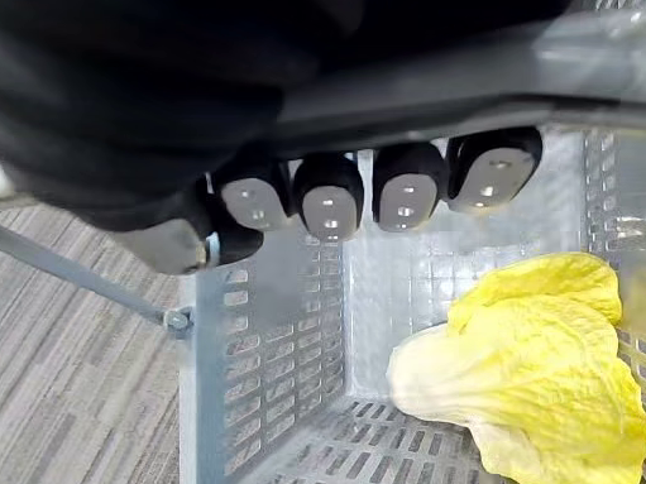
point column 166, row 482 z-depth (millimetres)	591
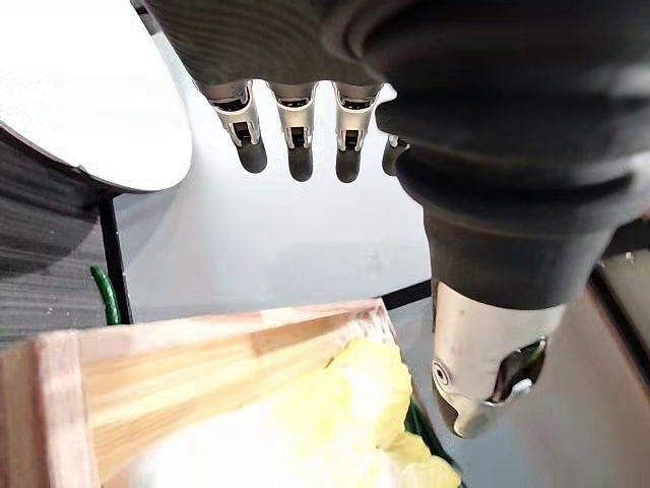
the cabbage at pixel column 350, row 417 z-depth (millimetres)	219
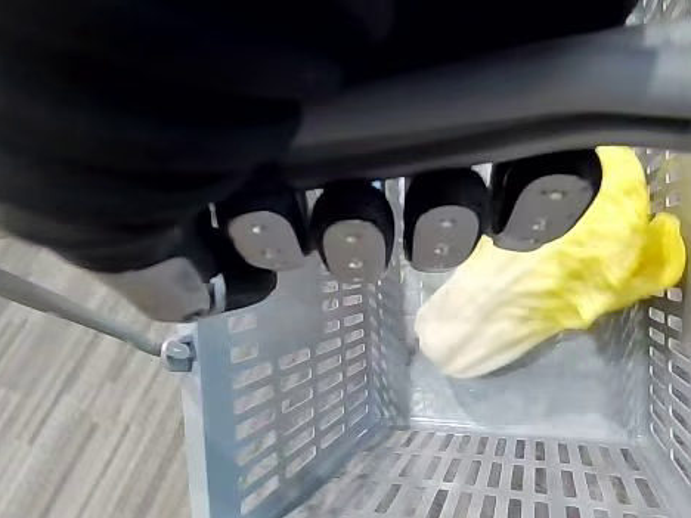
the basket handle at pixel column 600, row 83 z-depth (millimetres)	58
